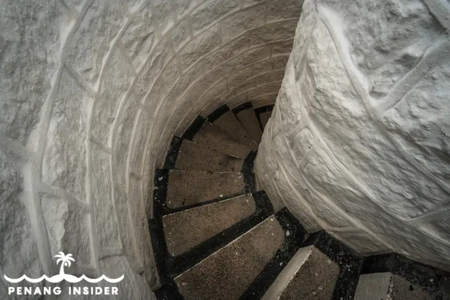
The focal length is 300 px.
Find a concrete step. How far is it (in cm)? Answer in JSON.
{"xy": [204, 222], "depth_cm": 185.6}
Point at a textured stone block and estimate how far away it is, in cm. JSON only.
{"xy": [67, 139], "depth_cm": 93.5}
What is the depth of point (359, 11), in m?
0.874
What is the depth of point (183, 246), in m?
1.789
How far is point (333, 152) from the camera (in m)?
1.130
